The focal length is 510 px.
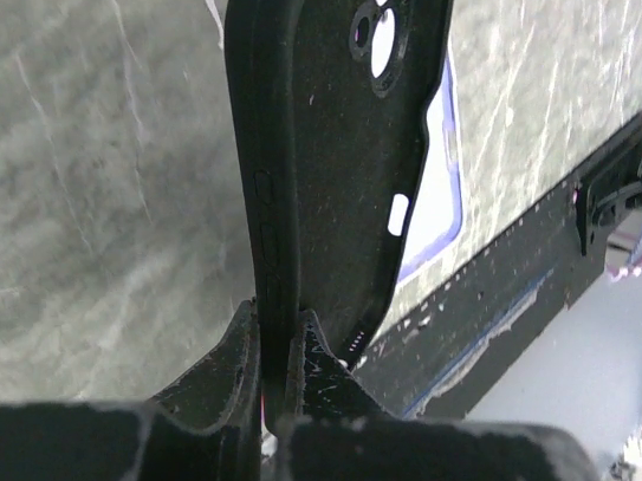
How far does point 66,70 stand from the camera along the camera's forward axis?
0.498 ft

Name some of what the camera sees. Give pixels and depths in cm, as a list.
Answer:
- black rubbery phone case [326,148]: 13.0 cm

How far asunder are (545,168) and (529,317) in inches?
4.48

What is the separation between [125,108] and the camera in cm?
16.5

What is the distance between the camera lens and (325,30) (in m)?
0.113

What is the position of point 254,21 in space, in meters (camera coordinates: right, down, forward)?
(-0.011, -0.037, 0.086)

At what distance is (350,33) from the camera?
125 mm

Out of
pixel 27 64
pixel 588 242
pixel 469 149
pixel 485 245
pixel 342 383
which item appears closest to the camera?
pixel 342 383

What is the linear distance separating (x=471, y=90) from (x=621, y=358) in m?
0.462

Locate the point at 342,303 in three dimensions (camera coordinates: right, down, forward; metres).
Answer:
(0.007, 0.021, 0.173)

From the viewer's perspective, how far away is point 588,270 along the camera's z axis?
44.8cm

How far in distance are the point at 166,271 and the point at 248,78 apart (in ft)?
0.378

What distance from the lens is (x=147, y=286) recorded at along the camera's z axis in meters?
0.185

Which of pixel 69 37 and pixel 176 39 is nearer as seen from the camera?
pixel 69 37

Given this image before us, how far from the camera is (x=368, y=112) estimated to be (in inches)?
5.82

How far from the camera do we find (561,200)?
38.6cm

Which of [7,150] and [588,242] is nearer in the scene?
[7,150]

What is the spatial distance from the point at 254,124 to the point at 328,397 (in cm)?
5.0
